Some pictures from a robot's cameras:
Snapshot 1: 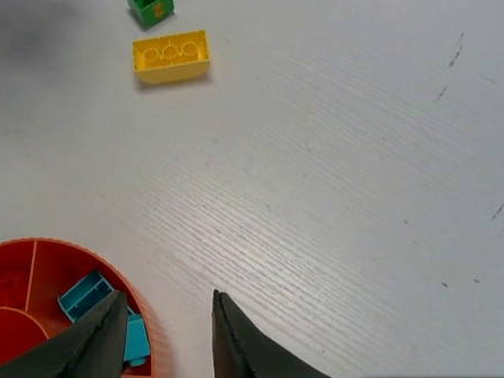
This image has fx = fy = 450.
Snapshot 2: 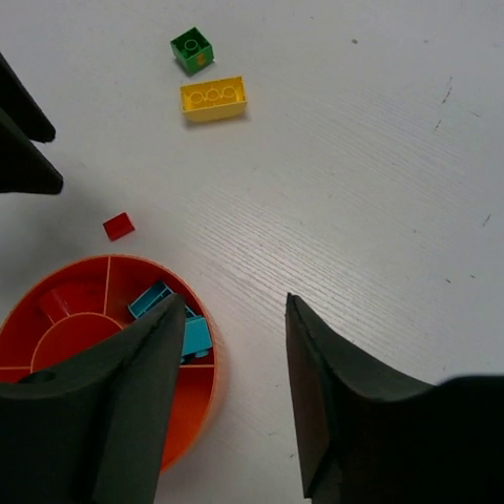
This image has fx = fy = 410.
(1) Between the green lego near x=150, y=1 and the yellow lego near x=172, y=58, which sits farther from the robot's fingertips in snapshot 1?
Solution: green lego
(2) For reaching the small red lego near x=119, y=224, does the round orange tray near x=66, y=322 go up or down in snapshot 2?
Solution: up
